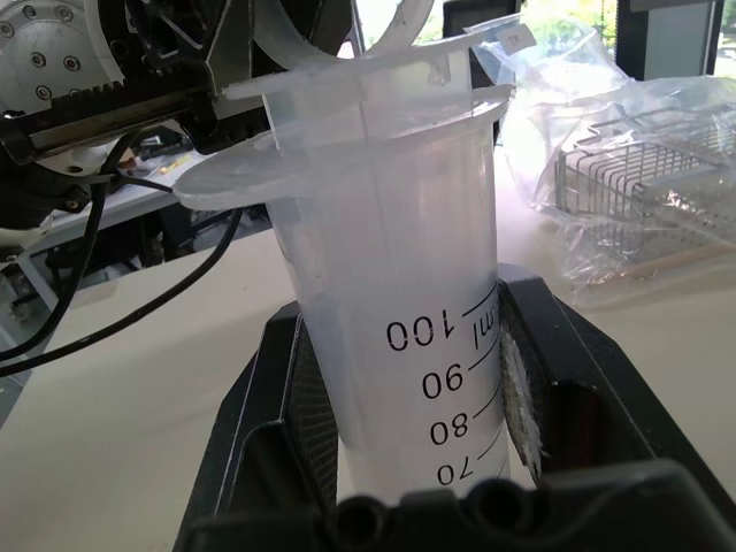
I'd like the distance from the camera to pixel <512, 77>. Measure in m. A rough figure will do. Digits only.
0.48
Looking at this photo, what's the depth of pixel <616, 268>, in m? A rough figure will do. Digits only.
0.34
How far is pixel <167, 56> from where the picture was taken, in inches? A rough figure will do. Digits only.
4
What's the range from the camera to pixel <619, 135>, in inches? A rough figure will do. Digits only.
16
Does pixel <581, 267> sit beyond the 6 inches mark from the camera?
Yes.
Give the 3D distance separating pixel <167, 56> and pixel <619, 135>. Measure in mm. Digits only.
414
